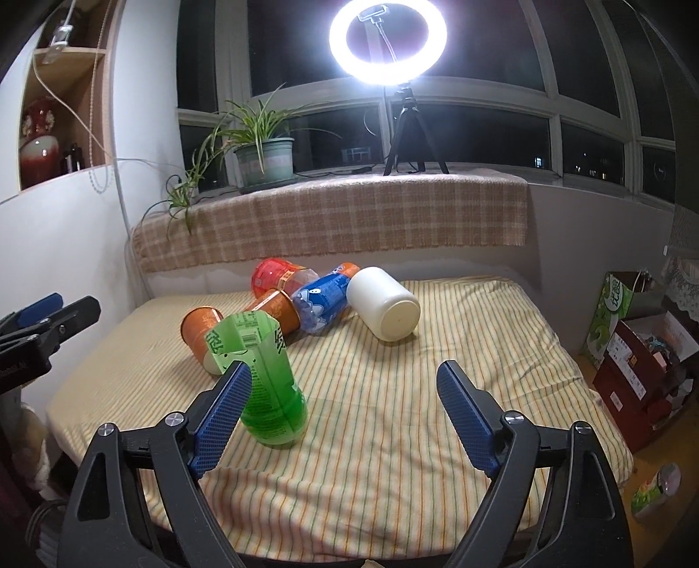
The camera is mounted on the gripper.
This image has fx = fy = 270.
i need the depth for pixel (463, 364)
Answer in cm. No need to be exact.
28 centimetres

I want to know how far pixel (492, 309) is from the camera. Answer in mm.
362 millimetres

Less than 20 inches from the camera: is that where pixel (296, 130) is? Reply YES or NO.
NO

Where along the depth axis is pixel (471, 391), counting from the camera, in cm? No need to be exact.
8 centimetres

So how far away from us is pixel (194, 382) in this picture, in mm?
302 millimetres

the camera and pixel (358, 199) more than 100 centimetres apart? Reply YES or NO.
NO

